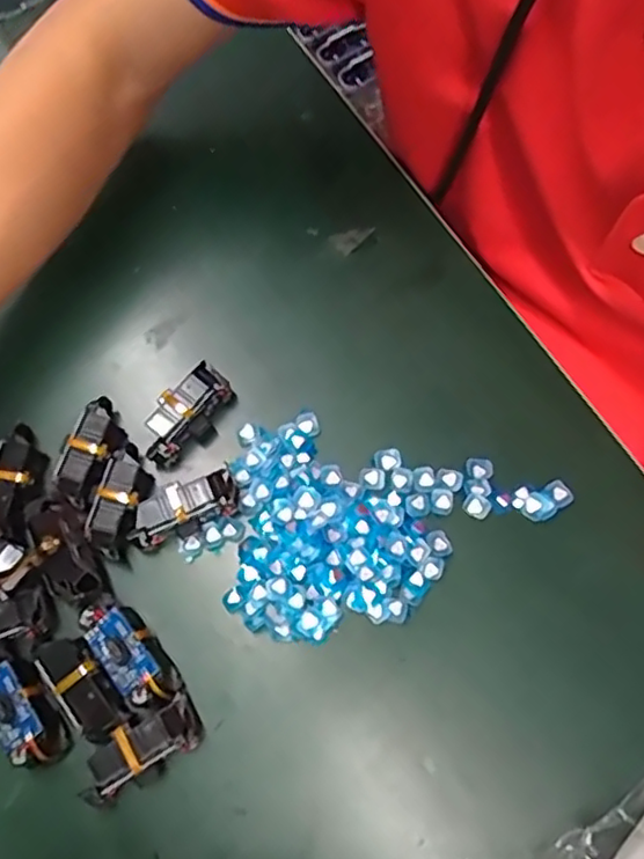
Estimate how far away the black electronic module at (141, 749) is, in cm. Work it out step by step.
Endpoints: (79, 793), (201, 720)
Physical size ~ 6.1 cm
Size in the image = sqrt((201 - 79)**2 + (793 - 720)**2) = 142 px
Focal length ~ 690 px
Depth = focal length * physical size / size in the image = 690 * 6.1 / 142 = 29.6 cm
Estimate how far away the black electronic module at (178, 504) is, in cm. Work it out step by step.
Endpoints: (130, 536), (238, 488)
Physical size ~ 5.6 cm
Size in the image = sqrt((238 - 130)**2 + (536 - 488)**2) = 118 px
Depth = focal length * physical size / size in the image = 690 * 5.6 / 118 = 32.7 cm
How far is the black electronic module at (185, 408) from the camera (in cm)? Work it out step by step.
Endpoints: (225, 377), (145, 456)
Physical size ~ 5.6 cm
Size in the image = sqrt((225 - 145)**2 + (456 - 377)**2) = 112 px
Depth = focal length * physical size / size in the image = 690 * 5.6 / 112 = 34.5 cm
